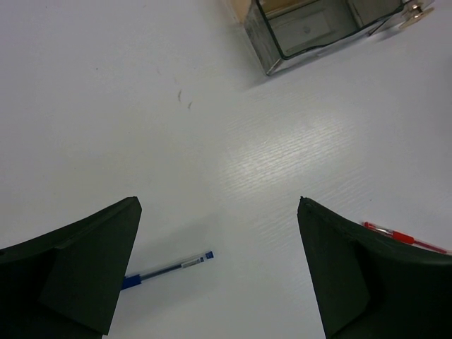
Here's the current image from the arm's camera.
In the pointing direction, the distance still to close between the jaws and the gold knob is 279 mm.
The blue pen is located 206 mm from the end effector's fingertips.
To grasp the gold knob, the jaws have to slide right.
